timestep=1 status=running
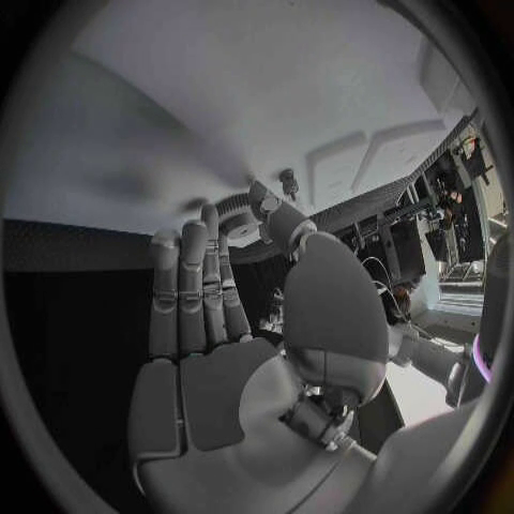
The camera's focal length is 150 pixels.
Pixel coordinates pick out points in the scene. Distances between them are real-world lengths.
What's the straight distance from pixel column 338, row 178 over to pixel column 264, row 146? about 9.6 centimetres
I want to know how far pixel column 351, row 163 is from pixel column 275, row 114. about 9.3 centimetres
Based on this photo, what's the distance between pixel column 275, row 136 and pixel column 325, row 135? about 3.8 centimetres
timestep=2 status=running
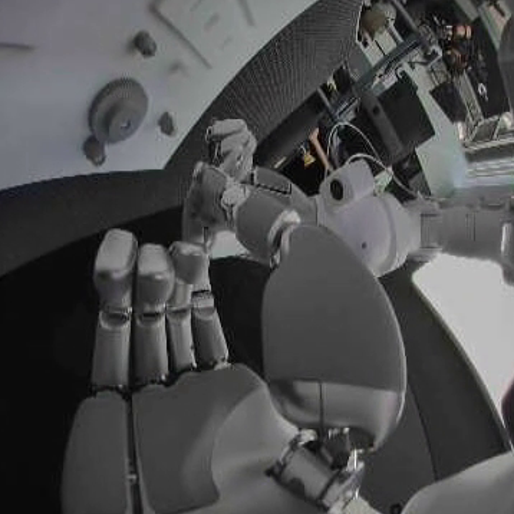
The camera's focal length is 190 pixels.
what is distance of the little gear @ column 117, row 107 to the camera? about 11.8 centimetres
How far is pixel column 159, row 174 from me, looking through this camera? about 31.4 centimetres
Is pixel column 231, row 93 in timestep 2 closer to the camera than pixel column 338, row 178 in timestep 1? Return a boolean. false
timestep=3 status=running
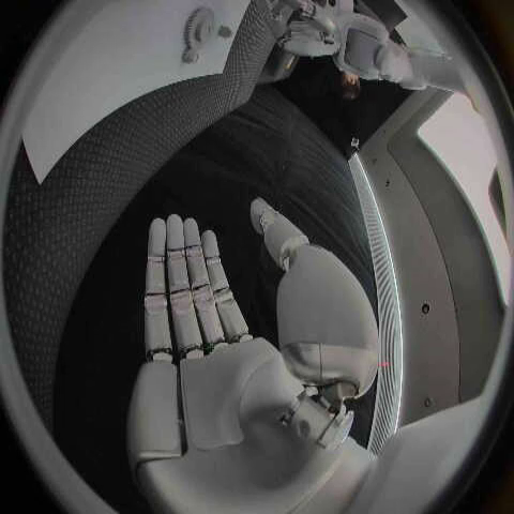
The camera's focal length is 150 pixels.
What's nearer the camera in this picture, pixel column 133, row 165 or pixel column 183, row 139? pixel column 133, row 165
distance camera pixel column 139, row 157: about 16.9 centimetres
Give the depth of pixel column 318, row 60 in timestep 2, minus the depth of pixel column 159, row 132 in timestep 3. 16.4 centimetres
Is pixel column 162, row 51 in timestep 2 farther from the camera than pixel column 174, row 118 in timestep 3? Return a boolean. false
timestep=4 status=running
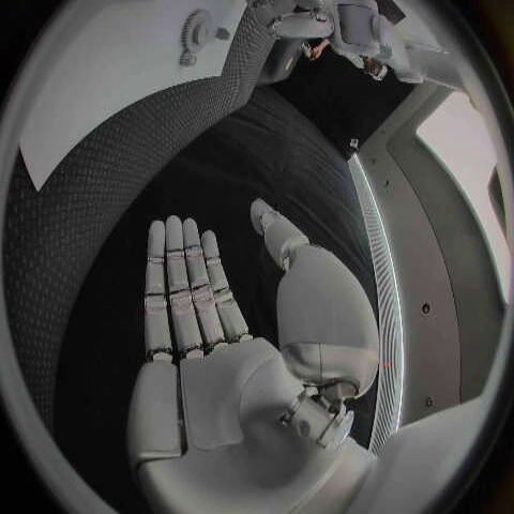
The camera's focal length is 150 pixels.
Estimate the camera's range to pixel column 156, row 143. about 19.6 centimetres
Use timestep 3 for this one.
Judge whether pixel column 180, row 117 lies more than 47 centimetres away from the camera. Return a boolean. false
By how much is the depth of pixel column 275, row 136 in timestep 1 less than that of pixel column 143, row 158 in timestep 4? 10.9 centimetres
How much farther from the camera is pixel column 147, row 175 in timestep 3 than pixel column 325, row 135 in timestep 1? 13.9 centimetres
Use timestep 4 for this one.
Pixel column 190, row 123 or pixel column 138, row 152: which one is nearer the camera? pixel column 138, row 152
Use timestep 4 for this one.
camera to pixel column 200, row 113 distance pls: about 27.7 centimetres
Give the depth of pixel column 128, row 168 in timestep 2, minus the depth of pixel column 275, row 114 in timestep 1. 16.1 centimetres
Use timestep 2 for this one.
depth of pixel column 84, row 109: about 10.1 centimetres
